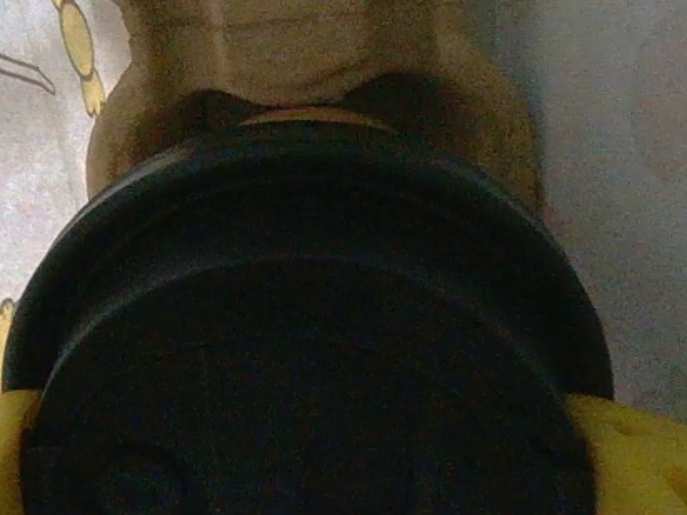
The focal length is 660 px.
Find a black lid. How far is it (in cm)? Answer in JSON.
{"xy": [305, 344], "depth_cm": 7.1}
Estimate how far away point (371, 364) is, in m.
0.072
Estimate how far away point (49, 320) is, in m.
0.087
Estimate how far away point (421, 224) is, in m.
0.080
